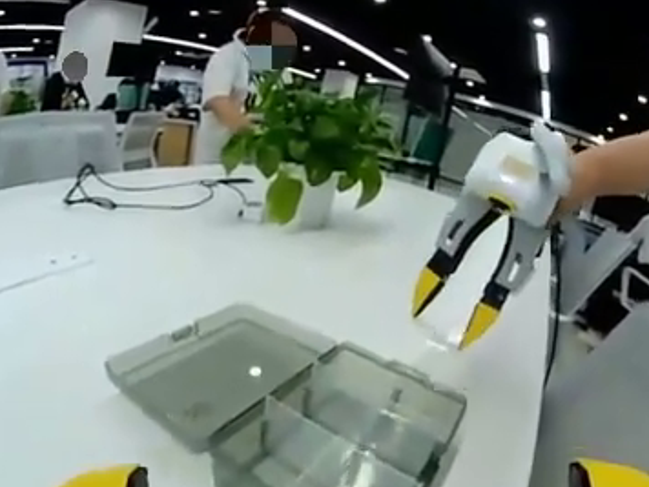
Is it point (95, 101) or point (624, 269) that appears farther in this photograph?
point (95, 101)

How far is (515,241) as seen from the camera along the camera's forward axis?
1.003 feet

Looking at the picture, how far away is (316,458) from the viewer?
23.5 centimetres

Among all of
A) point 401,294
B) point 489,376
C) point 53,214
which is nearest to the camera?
point 489,376

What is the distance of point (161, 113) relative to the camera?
2.751m

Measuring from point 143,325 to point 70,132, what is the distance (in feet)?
3.186

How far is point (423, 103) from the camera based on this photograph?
200.1 centimetres

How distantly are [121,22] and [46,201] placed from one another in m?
5.152

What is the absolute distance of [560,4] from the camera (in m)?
2.896

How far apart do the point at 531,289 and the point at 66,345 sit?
80.0 centimetres

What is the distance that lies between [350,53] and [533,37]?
2.579m

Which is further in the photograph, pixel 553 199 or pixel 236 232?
pixel 236 232

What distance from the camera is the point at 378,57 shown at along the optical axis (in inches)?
202.91

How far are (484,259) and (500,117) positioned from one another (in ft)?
16.520

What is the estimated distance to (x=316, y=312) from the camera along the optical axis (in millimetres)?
452

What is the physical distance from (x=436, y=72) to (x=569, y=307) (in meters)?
1.468

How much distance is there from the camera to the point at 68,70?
9.711ft

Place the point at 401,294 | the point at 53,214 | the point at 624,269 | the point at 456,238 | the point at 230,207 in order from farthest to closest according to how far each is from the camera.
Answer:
the point at 624,269, the point at 230,207, the point at 53,214, the point at 401,294, the point at 456,238

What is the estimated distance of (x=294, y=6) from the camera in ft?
15.020

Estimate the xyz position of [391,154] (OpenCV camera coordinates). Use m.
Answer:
(0.129, -0.180, 0.743)

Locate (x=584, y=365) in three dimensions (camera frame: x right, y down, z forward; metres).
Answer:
(0.280, 0.123, 0.330)

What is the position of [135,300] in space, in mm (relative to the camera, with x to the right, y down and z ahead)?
(-216, 57, 398)
